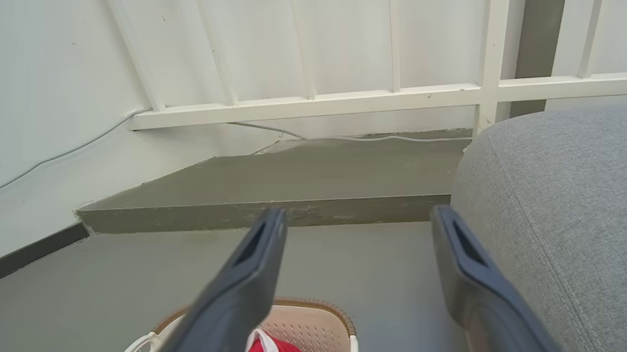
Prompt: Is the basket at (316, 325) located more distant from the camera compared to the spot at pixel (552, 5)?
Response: No.

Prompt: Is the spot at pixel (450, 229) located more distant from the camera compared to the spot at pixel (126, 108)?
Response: No.

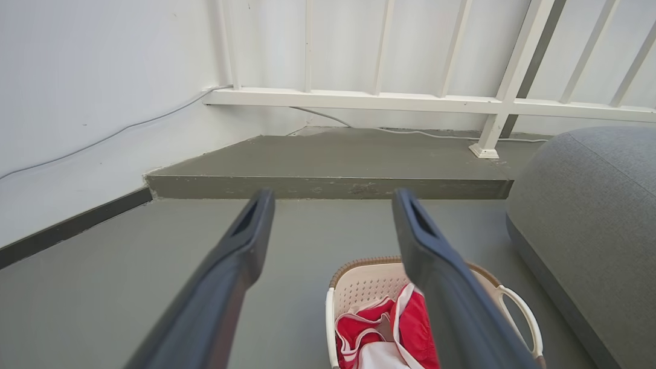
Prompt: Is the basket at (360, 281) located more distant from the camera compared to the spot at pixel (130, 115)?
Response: No.

